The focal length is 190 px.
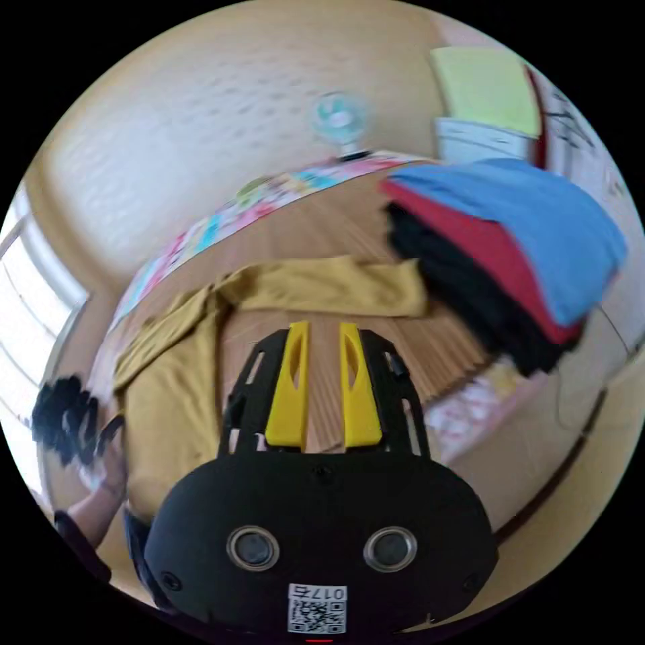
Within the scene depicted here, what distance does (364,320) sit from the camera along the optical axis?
280 millimetres
